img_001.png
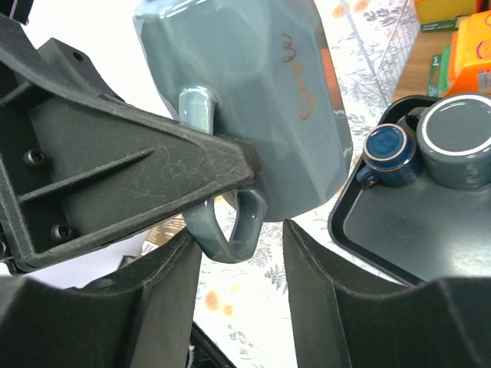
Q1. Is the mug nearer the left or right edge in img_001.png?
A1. right

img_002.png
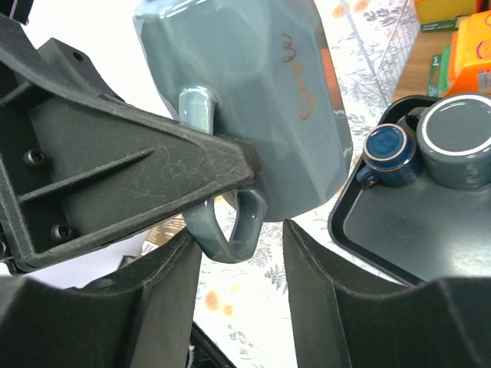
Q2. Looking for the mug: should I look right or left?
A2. right

